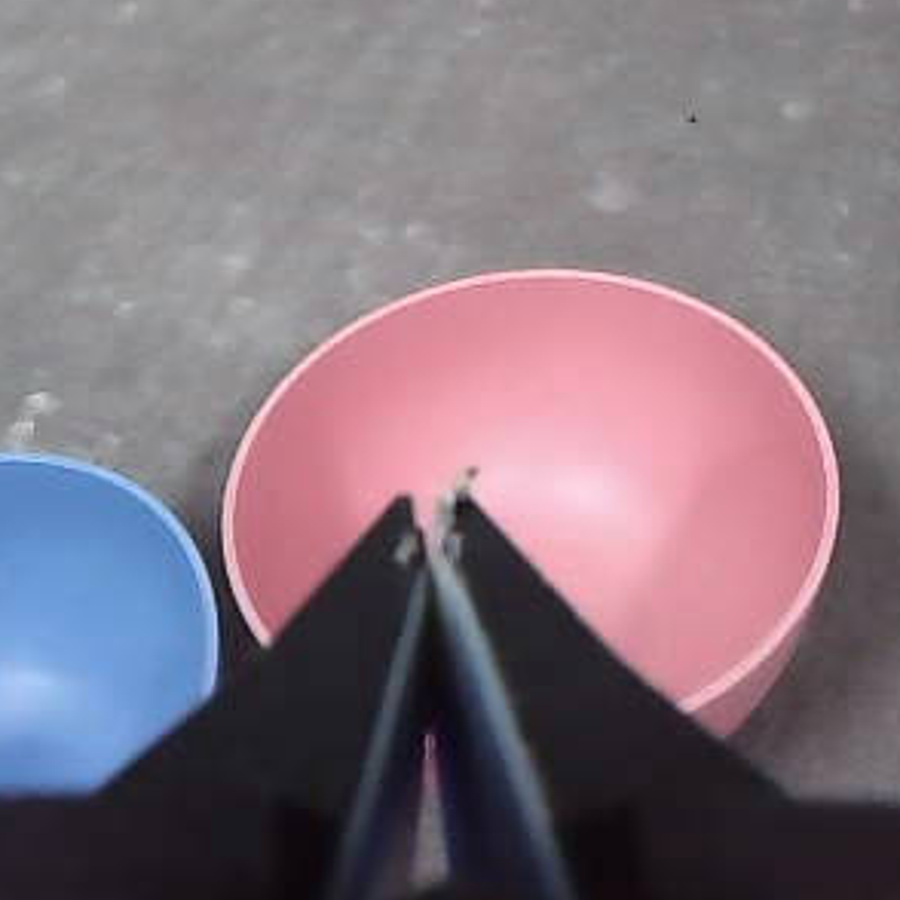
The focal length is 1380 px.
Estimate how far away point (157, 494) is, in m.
0.440
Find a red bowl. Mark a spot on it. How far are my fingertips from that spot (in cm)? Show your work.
Where the fingertips would meet: pixel (443, 596), depth ≈ 12.3 cm
Red bowl: pixel (641, 439), depth ≈ 39.7 cm
Ahead = object depth − fingertip depth = 39.7 − 12.3 = 27.4 cm
Right of the fingertips ≈ 5.9 cm
Down from the fingertips ≈ 2.1 cm
Distance = √(ahead² + right² + down²) = √(27.4² + 5.9² + 2.1²) = 28.1 cm
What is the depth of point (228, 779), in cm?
8.0
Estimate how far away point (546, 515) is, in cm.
40.4
